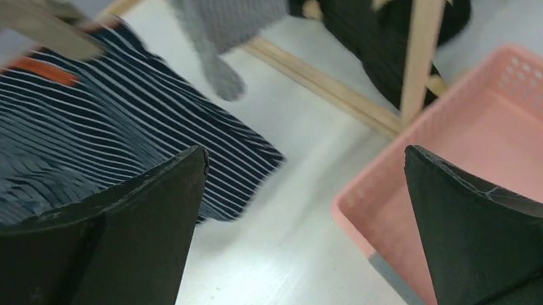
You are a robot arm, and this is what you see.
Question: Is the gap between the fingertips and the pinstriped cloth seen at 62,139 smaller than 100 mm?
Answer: no

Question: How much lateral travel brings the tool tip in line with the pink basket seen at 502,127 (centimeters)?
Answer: 24.9 cm to the right to line up with the pink basket seen at 502,127.

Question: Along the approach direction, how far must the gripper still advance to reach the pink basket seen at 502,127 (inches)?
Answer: Approx. 7.2 in.

